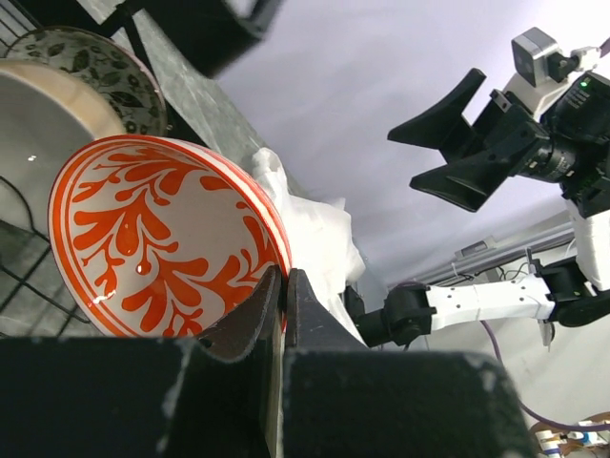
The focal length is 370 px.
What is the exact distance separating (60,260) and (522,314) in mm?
666

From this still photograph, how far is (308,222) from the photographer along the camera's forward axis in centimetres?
68.6

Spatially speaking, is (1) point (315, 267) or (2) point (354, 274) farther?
(2) point (354, 274)

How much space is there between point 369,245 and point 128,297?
826 millimetres

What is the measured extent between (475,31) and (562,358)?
4.828 feet

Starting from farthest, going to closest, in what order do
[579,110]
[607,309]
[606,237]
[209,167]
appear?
[607,309] → [606,237] → [579,110] → [209,167]

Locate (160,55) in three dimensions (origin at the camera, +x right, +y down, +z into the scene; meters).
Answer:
(-0.205, -0.252, 0.531)

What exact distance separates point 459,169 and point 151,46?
0.45 meters

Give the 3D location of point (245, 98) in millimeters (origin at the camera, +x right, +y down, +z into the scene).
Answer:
(-108, -246, 691)

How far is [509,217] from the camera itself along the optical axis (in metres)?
0.90

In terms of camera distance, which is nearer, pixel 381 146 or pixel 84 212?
pixel 84 212

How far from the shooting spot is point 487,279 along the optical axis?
3.202ft

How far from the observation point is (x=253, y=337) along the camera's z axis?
8.0 centimetres

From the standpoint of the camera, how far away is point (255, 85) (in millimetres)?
676

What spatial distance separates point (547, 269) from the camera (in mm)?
630

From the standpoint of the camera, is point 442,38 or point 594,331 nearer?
point 442,38

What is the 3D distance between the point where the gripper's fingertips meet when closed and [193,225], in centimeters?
5.8

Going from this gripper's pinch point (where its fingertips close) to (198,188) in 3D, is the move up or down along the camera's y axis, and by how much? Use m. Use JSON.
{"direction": "up", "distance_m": 0.037}

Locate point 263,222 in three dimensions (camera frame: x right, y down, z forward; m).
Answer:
(-0.014, -0.003, 0.133)

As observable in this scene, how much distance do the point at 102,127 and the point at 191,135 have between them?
18.2 cm

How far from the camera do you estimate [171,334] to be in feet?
0.56

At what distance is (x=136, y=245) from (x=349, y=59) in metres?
0.58

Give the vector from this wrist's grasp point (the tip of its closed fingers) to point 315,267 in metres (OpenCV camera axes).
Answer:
(0.028, 0.046, 0.510)

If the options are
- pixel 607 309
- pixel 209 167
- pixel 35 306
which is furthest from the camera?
pixel 607 309

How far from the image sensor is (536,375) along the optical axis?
158.6 centimetres

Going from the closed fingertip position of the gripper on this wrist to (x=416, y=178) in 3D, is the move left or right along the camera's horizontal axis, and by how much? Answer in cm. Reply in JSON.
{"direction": "right", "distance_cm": 12.1}

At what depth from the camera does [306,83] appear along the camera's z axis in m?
0.68
